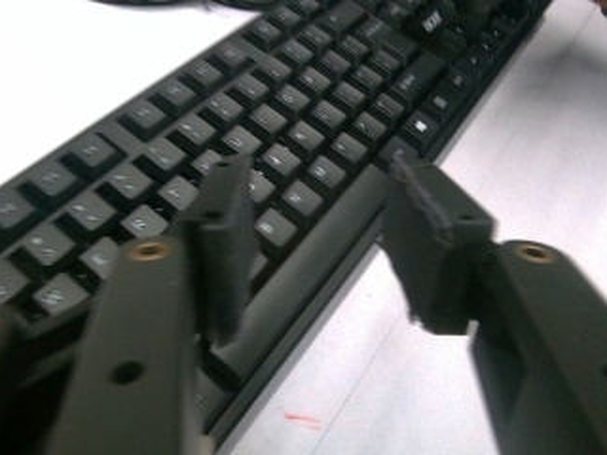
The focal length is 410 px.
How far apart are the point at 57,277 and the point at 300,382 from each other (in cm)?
9.6

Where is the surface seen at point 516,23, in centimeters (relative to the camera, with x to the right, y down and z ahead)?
(14.2, -13.6, 27.6)

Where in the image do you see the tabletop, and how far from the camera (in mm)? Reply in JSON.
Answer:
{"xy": [556, 143], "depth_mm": 253}

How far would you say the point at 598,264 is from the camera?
213 millimetres

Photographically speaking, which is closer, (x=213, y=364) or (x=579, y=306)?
(x=579, y=306)

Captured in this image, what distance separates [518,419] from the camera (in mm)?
66

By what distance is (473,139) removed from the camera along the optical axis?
0.790 ft

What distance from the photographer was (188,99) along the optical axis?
188mm

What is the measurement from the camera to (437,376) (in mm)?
169

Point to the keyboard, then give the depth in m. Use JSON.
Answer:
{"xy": [270, 133], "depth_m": 0.188}

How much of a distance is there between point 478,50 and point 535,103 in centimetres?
5.3

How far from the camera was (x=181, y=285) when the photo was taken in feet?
0.23

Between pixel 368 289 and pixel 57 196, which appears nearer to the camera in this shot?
pixel 57 196

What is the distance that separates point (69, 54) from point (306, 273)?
0.595ft

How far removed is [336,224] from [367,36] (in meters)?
0.12

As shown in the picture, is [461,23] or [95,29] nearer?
[95,29]

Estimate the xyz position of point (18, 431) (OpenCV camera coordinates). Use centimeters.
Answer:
(-4.2, 3.0, 5.8)

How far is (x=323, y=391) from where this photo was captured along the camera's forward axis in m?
0.16

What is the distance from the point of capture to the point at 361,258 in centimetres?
17.6
